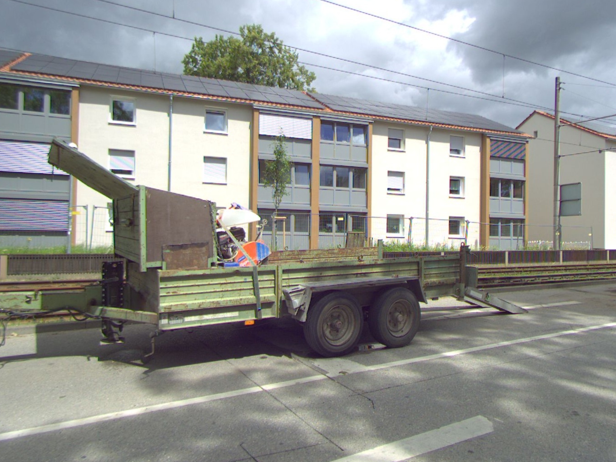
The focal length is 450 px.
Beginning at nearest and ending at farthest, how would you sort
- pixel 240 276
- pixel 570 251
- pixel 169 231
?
1. pixel 169 231
2. pixel 240 276
3. pixel 570 251

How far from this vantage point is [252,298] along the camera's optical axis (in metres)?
5.00

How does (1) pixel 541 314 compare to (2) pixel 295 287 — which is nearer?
(2) pixel 295 287

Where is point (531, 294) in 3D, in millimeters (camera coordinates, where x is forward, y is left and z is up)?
(10216, -5048, -1376)

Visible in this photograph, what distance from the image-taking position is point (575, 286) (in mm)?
11728

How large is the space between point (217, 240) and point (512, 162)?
30.0m

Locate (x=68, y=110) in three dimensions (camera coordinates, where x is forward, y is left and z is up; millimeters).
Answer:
(21158, 11464, 5544)

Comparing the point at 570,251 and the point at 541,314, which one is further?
the point at 570,251

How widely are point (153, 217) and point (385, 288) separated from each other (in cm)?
300

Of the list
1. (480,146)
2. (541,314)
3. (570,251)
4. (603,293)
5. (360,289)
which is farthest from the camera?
(480,146)

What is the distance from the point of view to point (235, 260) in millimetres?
6014

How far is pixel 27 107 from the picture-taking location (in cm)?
2061

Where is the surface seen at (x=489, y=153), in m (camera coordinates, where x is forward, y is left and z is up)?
(30.49, -12.33, 5.04)

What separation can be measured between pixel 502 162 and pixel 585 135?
32.6 feet

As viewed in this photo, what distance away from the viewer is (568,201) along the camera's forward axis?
1003 inches

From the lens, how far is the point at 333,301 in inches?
208

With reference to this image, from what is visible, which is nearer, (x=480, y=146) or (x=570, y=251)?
(x=570, y=251)

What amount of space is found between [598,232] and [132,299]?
3800cm

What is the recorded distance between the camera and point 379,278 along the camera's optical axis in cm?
562

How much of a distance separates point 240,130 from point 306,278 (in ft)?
67.1

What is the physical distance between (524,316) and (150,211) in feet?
21.1

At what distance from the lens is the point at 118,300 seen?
5102 millimetres

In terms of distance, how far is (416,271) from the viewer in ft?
20.6
